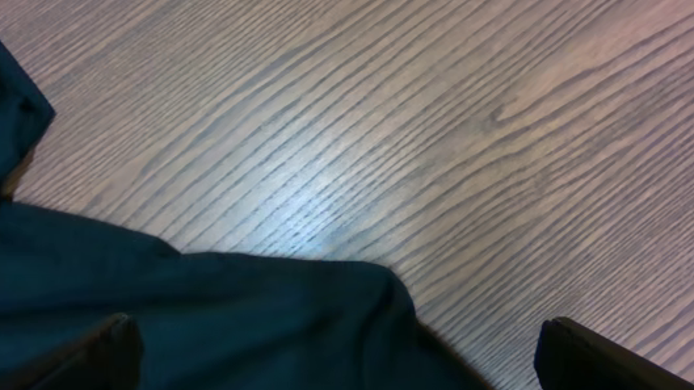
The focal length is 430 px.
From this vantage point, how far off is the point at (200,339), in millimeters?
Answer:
267
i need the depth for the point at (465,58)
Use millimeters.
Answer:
286
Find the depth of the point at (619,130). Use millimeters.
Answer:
277
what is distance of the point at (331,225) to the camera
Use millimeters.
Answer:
278
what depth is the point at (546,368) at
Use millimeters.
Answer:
93
